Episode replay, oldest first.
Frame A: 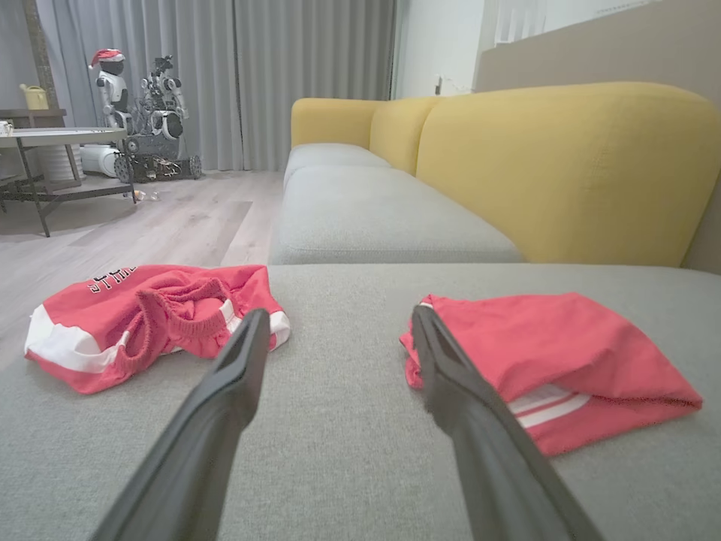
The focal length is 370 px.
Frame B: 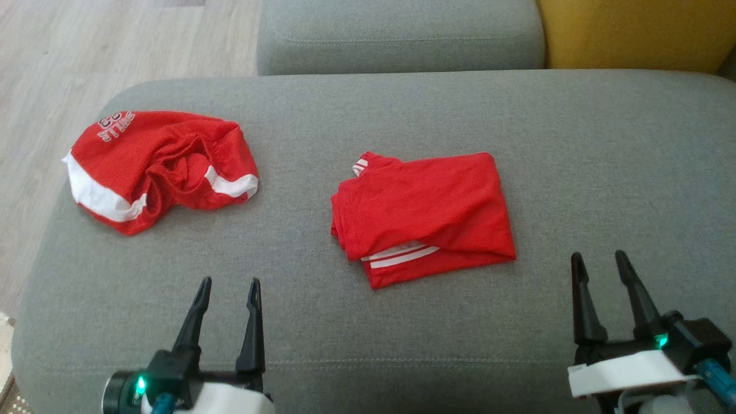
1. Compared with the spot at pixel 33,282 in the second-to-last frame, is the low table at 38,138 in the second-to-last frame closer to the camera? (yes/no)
no
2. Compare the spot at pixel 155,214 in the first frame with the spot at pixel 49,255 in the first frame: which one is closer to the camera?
the spot at pixel 49,255 in the first frame
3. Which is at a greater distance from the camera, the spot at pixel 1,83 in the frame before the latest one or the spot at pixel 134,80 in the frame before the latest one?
the spot at pixel 134,80 in the frame before the latest one
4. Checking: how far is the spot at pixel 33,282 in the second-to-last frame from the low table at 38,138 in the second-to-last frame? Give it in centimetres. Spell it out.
seventy-seven centimetres
